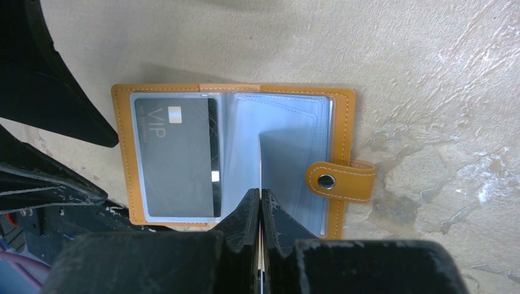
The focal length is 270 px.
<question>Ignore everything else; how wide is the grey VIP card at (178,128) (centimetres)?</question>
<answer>Around 5.7 cm.</answer>
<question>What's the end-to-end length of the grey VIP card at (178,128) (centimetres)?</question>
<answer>Around 8.4 cm.</answer>
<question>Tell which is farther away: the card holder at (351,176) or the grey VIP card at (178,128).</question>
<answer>The grey VIP card.</answer>
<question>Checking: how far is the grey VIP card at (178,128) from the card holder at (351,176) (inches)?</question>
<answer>Around 4.5 in.</answer>
